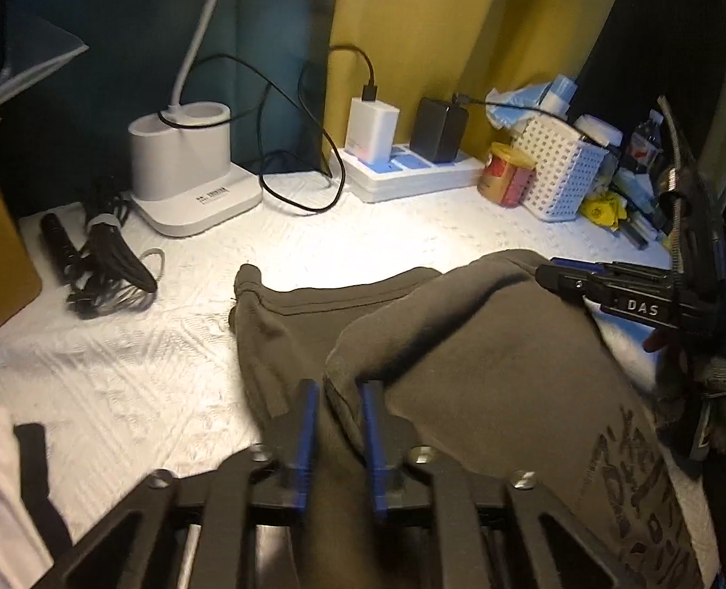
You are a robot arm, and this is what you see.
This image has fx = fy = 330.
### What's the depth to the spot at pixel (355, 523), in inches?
3.9 inches.

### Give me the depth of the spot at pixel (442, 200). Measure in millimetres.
327 millimetres.

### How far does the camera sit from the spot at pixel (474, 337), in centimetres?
17.7 centimetres.

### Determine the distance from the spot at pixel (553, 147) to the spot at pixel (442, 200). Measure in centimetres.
15.6 centimetres.

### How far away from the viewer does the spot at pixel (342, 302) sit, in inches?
7.5 inches.

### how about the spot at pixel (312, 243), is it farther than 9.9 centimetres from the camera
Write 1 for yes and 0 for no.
1

